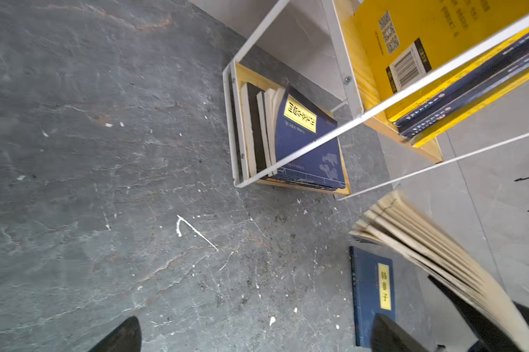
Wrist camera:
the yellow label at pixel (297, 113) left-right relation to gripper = Right.
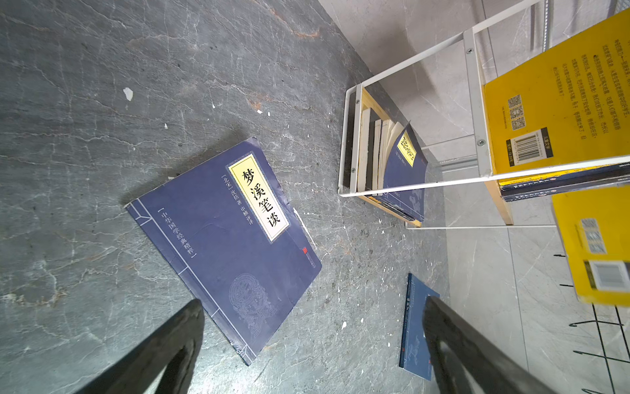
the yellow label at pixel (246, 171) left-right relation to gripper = Left.
